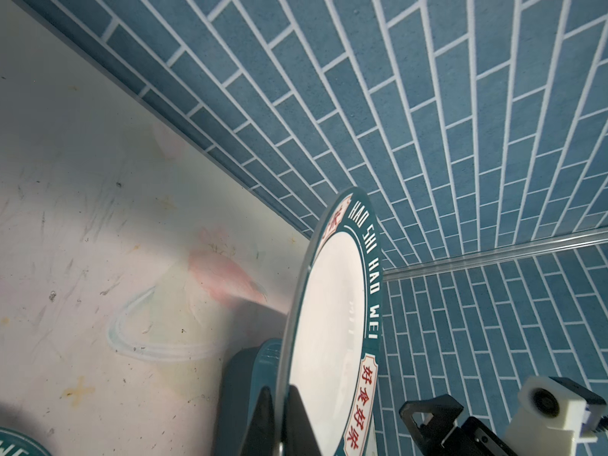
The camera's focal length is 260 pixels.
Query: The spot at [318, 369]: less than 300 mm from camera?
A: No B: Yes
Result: B
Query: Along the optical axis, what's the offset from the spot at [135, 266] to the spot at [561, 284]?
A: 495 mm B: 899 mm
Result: A
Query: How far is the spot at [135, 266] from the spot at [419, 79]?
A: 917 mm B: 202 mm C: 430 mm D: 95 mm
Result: C
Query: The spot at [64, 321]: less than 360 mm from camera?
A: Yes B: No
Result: A
